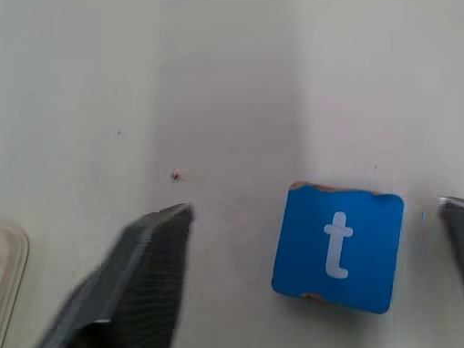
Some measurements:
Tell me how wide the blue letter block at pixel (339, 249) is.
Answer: 3 cm
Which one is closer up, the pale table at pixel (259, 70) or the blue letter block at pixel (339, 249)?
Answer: the blue letter block
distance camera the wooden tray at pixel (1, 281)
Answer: 12 cm
